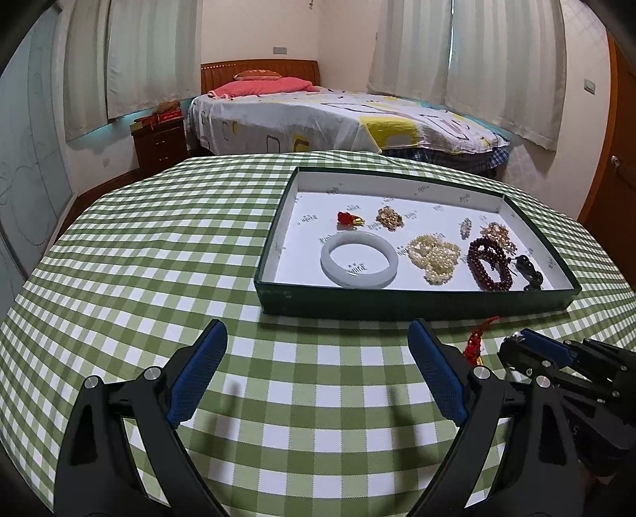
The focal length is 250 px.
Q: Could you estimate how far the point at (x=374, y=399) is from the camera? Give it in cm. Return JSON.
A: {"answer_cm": 12.5}
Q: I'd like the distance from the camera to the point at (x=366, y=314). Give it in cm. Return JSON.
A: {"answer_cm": 16.4}
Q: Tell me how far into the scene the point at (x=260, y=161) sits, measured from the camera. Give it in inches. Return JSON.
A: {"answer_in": 15.9}
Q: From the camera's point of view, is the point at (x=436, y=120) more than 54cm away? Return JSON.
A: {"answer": true}
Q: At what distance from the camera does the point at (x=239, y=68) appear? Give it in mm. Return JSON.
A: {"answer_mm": 1766}
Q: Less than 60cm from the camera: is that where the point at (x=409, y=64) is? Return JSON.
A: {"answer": false}
